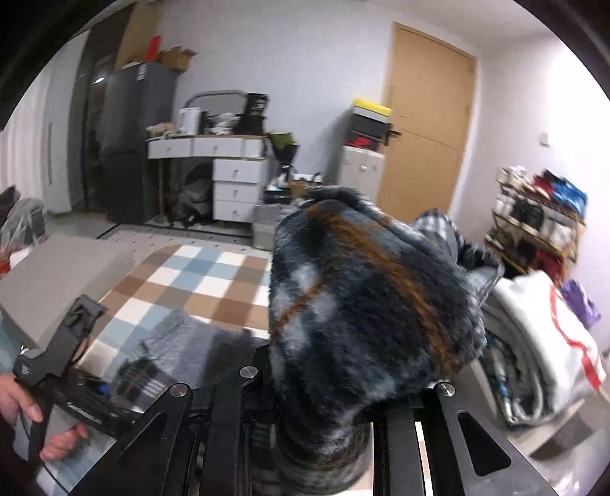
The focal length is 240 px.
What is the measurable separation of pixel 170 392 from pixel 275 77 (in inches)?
85.09

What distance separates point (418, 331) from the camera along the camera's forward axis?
57mm

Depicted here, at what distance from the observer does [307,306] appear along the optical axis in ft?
0.236

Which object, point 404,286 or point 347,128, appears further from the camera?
point 347,128

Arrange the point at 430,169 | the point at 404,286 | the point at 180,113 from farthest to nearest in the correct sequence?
the point at 430,169 > the point at 180,113 > the point at 404,286

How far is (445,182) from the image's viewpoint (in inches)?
73.76

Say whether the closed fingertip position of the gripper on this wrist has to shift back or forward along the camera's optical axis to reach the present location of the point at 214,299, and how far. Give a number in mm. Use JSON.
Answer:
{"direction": "forward", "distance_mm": 269}

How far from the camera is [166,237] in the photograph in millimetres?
1440

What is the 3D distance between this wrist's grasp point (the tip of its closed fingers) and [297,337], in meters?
0.060

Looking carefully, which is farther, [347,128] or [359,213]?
[347,128]

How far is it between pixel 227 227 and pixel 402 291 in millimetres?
1766

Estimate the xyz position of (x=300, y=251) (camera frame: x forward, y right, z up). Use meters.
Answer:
(0.082, -0.003, 0.004)

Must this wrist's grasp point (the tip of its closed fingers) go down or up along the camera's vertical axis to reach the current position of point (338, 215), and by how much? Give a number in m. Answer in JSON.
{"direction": "up", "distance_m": 0.053}

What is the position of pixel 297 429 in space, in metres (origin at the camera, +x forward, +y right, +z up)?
(0.065, -0.003, -0.057)

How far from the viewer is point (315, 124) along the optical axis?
170.2 centimetres

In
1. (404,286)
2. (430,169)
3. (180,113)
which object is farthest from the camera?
(430,169)

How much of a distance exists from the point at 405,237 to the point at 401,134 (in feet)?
6.987

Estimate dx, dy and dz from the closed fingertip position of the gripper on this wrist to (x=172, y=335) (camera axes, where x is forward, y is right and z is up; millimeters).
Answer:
(107, -163, -51)

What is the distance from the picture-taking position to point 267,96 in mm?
1299

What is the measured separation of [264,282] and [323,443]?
0.427m

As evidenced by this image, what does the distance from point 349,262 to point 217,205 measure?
170.1 cm

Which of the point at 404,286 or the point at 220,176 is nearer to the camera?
the point at 404,286

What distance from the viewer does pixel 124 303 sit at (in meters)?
0.320

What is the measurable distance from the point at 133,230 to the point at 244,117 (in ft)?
3.973

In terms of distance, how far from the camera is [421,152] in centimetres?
177.0

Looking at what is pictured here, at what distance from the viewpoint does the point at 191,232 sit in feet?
5.133

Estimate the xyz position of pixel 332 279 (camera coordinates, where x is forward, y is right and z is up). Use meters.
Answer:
(0.070, 0.007, -0.005)
